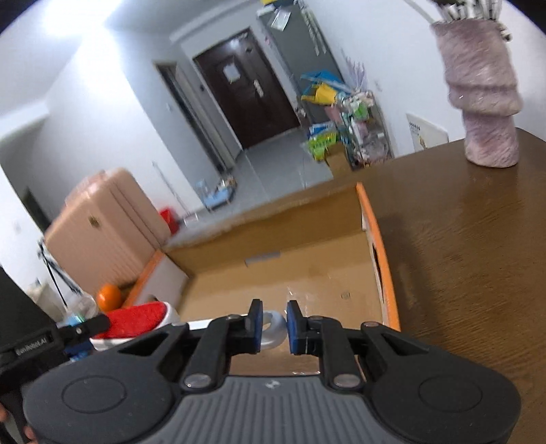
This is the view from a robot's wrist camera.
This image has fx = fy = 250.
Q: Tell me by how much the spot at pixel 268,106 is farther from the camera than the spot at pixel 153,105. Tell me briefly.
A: It's 5.5 ft deeper.
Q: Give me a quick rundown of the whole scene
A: An open cardboard box sits on a brown surface, with black gripper fingers reaching in from the bottom of the view. A smooth white object is by the fingers, and there's a red item at the left. Behind are a tiled floor with some colourful clutter, pale walls and a dark door, all tilted in the view.
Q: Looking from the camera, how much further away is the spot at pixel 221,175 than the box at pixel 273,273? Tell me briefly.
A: Approximately 10.5 ft.
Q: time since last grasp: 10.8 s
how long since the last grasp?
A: It has been 10.8 s since the last grasp.
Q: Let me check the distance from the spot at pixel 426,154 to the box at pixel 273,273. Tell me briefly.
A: I get 1.1 ft.
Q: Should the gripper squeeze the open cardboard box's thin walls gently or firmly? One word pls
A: Gently
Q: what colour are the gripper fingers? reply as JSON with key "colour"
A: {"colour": "black"}
